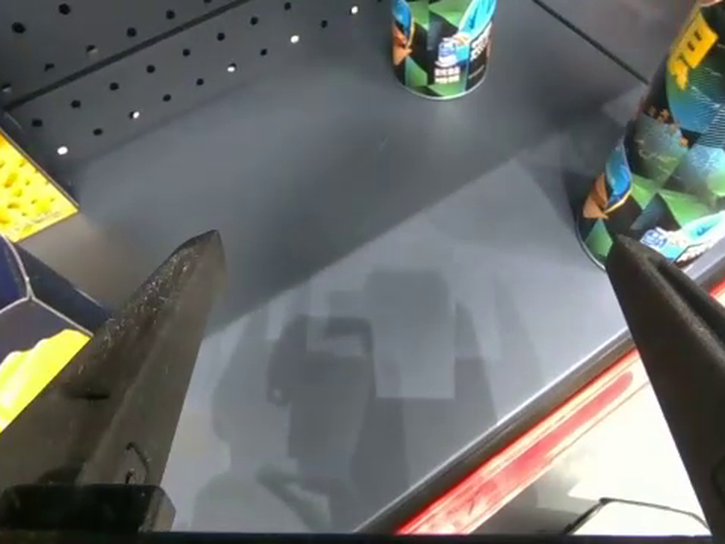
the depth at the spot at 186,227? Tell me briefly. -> Depth: 0.293 metres.
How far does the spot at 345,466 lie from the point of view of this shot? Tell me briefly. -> Roughly 0.224 metres.
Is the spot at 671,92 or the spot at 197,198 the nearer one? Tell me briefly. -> The spot at 671,92 is closer.
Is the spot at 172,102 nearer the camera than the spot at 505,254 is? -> No
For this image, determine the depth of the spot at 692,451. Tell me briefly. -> 0.087 metres or so.
